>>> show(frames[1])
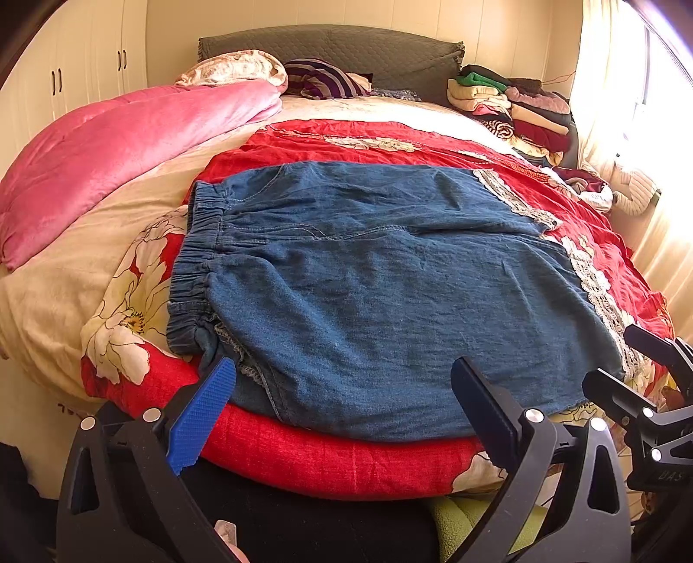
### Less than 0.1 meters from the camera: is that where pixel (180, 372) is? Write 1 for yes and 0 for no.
0

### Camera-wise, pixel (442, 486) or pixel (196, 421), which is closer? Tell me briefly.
Should be pixel (196, 421).

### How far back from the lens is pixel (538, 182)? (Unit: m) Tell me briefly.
The camera is 0.443 meters from pixel (538, 182).

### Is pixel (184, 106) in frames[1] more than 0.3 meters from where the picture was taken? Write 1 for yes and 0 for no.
1

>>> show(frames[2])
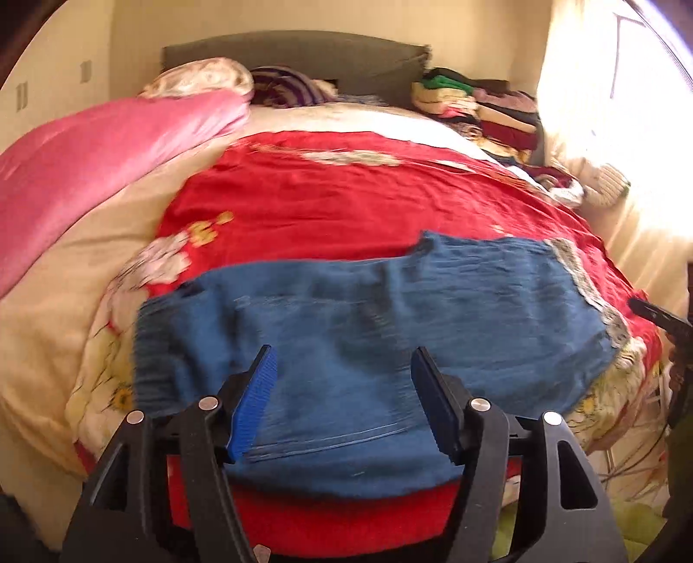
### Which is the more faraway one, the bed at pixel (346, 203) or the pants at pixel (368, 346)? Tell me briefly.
The bed, I'd say.

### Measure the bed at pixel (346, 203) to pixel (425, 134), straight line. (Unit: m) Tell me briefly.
Just about 0.759 meters.

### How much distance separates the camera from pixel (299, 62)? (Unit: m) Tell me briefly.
Roughly 1.421 meters.

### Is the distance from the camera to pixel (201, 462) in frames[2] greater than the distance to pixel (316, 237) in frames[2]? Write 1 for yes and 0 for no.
0

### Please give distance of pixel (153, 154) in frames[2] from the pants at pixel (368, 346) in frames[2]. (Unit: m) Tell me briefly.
Straight line: 0.603 meters.

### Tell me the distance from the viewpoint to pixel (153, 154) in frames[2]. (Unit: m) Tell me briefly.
I'd estimate 0.426 meters.

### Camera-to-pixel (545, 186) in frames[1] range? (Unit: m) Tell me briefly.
About 0.433 meters.

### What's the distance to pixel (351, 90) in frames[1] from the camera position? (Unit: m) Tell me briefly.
1.268 meters.

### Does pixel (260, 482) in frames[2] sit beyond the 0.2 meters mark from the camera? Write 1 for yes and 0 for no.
0

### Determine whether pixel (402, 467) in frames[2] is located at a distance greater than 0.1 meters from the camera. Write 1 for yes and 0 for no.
1

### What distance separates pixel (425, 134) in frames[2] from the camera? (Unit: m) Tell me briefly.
I'd say 0.851 meters.

